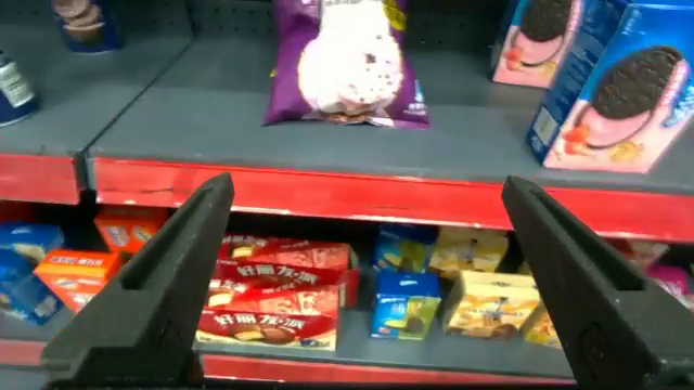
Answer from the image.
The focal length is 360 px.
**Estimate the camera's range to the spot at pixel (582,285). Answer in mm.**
81 mm.

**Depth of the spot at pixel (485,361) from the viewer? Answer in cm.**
61 cm.

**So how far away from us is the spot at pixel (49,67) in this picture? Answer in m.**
0.42 m.

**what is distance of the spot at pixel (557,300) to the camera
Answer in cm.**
9 cm.

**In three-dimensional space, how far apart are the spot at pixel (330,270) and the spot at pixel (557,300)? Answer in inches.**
20 in.

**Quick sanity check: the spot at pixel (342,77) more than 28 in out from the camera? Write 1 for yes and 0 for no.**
0

